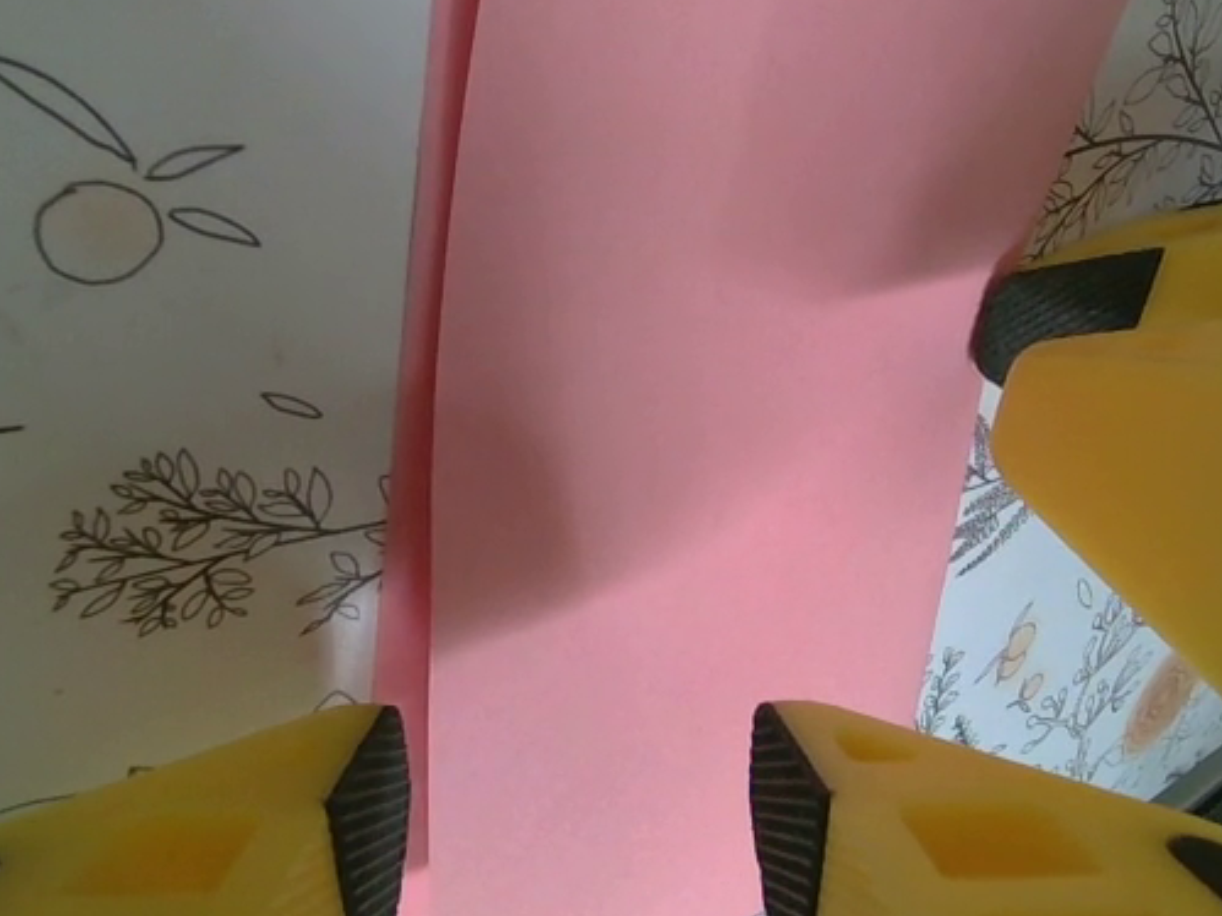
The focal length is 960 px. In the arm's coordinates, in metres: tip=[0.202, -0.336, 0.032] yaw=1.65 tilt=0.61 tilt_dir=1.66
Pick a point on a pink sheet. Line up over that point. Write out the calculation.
Pink sheet: pixel (789, 37)
Spot straight below the gripper: (486, 643)
Error right in the image ≈ 0.039 m
Error up in the image ≈ 0.062 m
Image right, in the arm's axes = (cos(yaw), sin(yaw)) = (cos(1.65), sin(1.65)) = (-0.079, 0.997)
Image up, in the arm's axes = (-sin(yaw), cos(yaw)) = (-0.997, -0.079)
Move = error right · image right + error up · image up = 0.039 · (-0.079, 0.997) + 0.062 · (-0.997, -0.079) = (-0.065, 0.034) m
Goal = tip + move = (0.202, -0.336) + (-0.065, 0.034) = (0.137, -0.302) m
Length of the move = √((-0.065)² + 0.034²) = 0.073 m
Already lined up (within 0.02 m)? 0.073 ≥ 0.02, so no
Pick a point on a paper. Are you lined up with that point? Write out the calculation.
Paper: pixel (99, 86)
Spot straight below the gripper: (486, 643)
Error right in the image ≈ -0.027 m
Error up in the image ≈ 0.062 m
Image right, in the arm's axes = (cos(yaw), sin(yaw)) = (cos(1.65), sin(1.65)) = (-0.079, 0.997)
Image up, in the arm's axes = (-sin(yaw), cos(yaw)) = (-0.997, -0.079)
Move = error right · image right + error up · image up = -0.027 · (-0.079, 0.997) + 0.062 · (-0.997, -0.079) = (-0.060, -0.032) m
Goal = tip + move = (0.202, -0.336) + (-0.060, -0.032) = (0.142, -0.368) m
Length of the move = √((-0.060)² + (-0.032)²) = 0.068 m
Lined up (within 0.02 m)? 0.068 ≥ 0.02, so no
